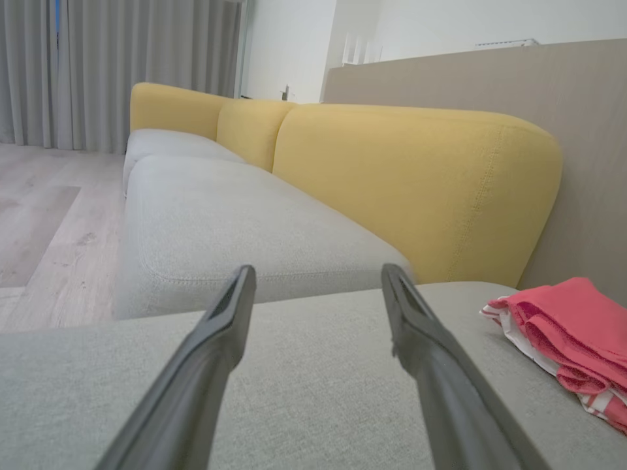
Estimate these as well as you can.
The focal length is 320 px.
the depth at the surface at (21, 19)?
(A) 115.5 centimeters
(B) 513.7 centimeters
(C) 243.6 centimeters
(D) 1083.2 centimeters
C
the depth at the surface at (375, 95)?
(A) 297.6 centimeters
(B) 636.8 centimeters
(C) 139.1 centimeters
C
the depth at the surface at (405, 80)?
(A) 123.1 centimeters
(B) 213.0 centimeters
A
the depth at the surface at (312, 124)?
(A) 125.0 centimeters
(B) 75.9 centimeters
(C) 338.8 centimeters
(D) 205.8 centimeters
A
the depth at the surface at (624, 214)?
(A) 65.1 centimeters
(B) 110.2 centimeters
A
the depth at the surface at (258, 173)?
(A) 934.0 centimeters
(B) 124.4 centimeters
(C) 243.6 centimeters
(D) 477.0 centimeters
B
